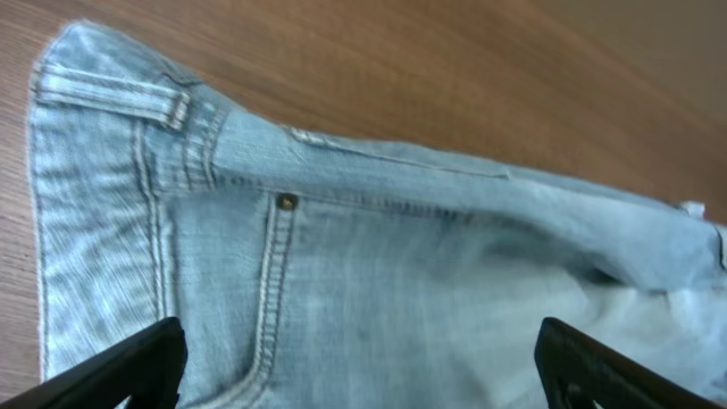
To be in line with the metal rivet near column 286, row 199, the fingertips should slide 4.8cm left.
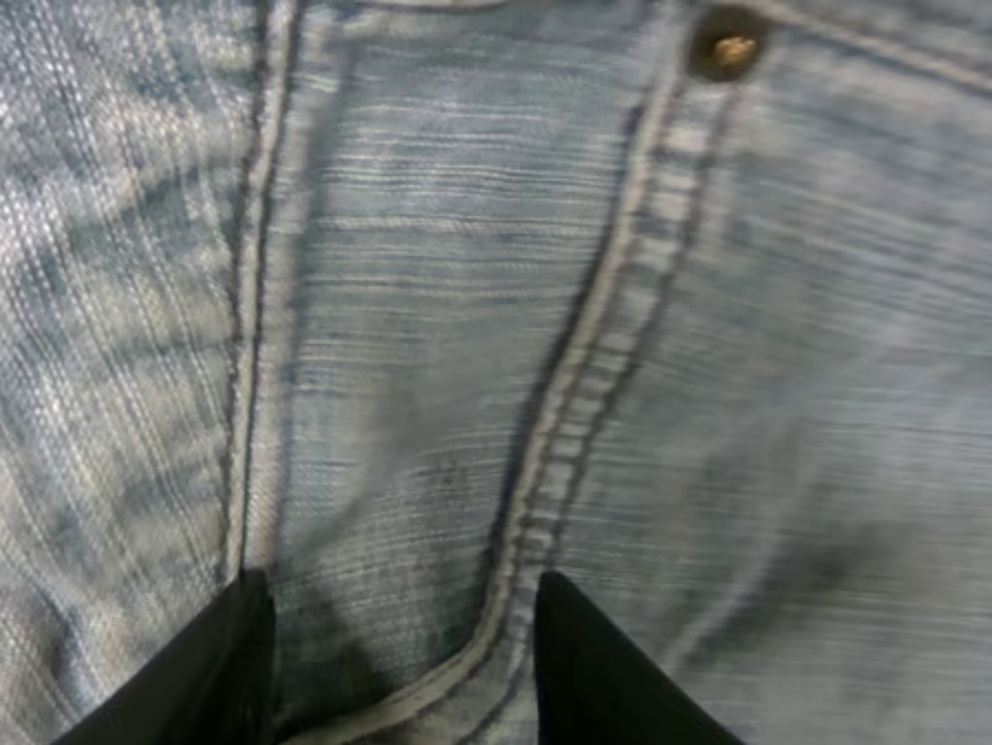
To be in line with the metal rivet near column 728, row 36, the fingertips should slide 6.2cm right.
